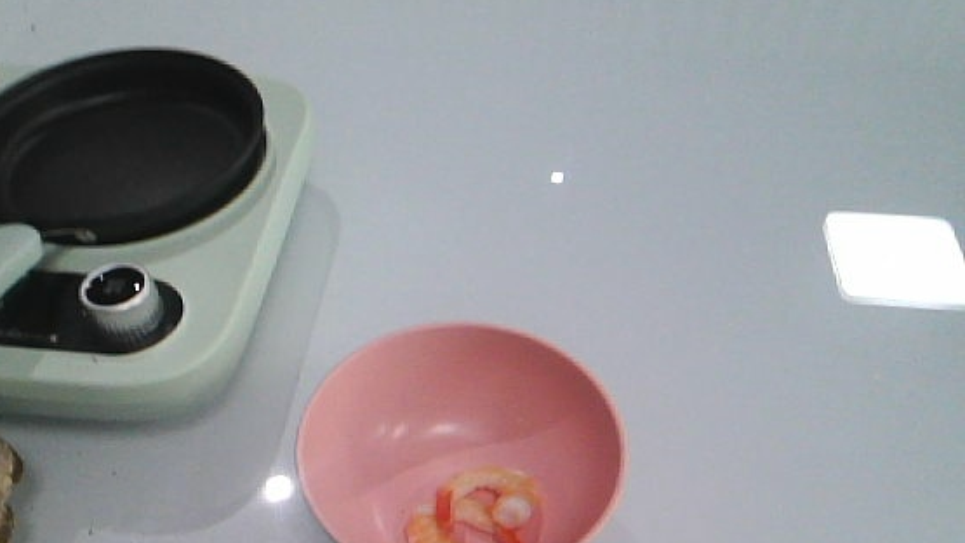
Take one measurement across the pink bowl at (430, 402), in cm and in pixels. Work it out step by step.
Real size: about 13.3 cm
Edges: (297, 459), (624, 441)
Size in the image = sqrt((624 - 297)^2 + (459 - 441)^2) = 327 px
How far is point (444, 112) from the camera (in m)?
0.603
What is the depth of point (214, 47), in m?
0.667
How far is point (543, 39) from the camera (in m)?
0.662
